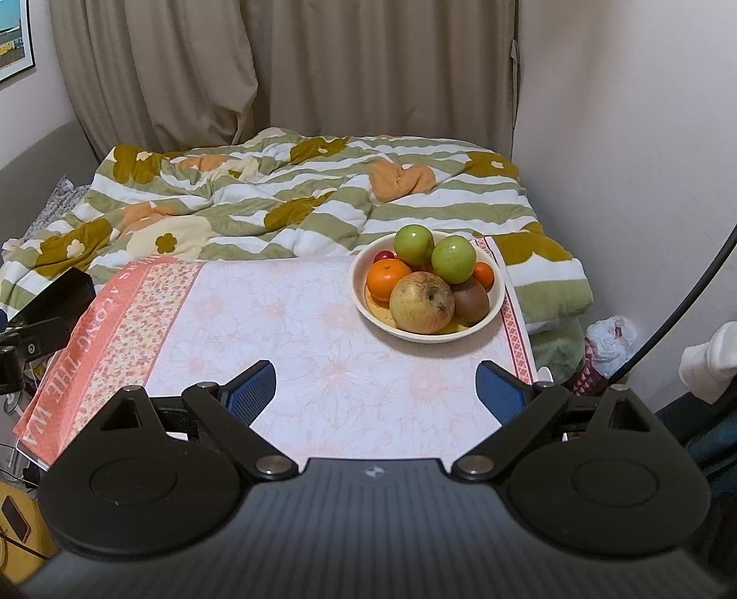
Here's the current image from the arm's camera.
From the look of it, the small red fruit seen at <383, 255> is forty-seven centimetres from the camera.
The distance separating the cream bowl seen at <495, 302> and the pink floral cloth seen at <258, 322> is roughly thirty centimetres.
The distance between the lens and the kiwi seen at <471, 299> is thirty-nine centimetres.
Comparing how far the spot at <120, 92> and the yellow-brown apple seen at <420, 302> are from the camera, the nearer is the yellow-brown apple seen at <420, 302>.
The cream bowl seen at <495, 302> lies at roughly forty-one centimetres from the camera.
Measured from the camera, the spot at <531, 336> sits behind the pink floral cloth seen at <258, 322> by twenty-one centimetres.
Measured in 3D, the distance from the small red fruit seen at <383, 255> to the yellow-brown apple seen at <420, 302> is thirteen centimetres.
